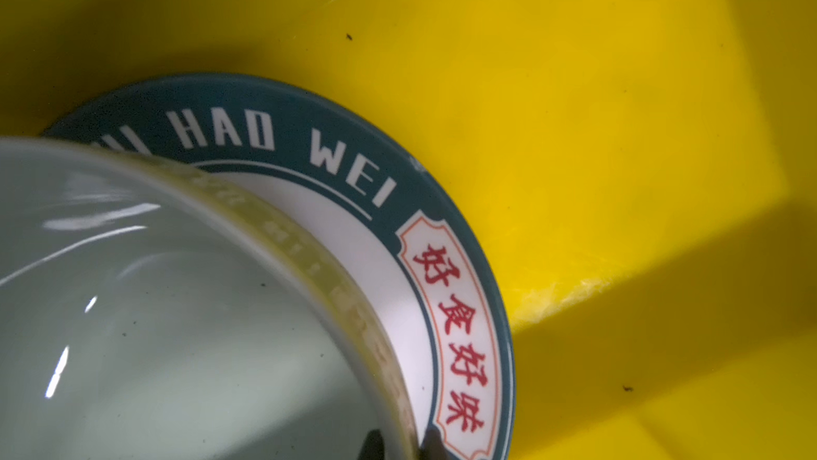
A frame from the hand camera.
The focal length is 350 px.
> The lettered plate at pixel <347, 163> stays put; if you carried the pale green bowl at pixel <114, 342> there, would you move it right or left across the image?
Right
> Does a forward translation of 10cm carry the gripper's fingertips past the point level with the lettered plate at pixel <347, 163>?
Yes
> Toward the pale green bowl at pixel <114, 342>, does the lettered plate at pixel <347, 163> need to move up or down in the image?
Down
